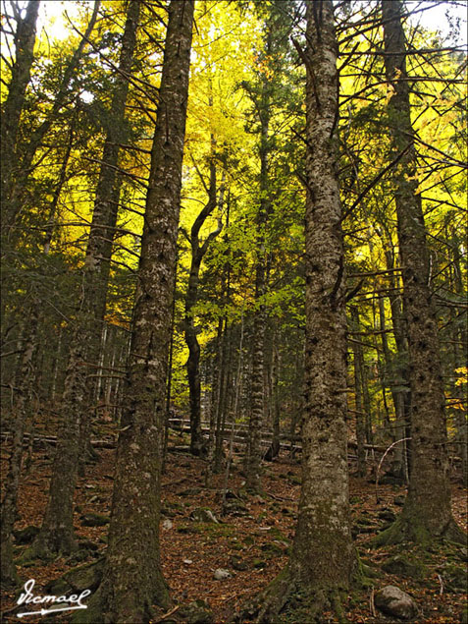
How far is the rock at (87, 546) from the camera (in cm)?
660.5
